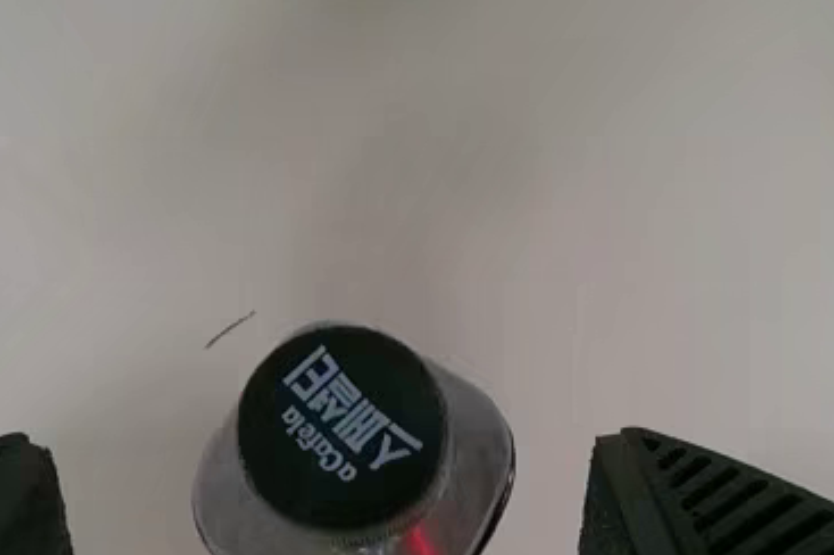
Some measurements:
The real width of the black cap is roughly 1.4 inches.
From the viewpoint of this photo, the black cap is 6.0 inches away.
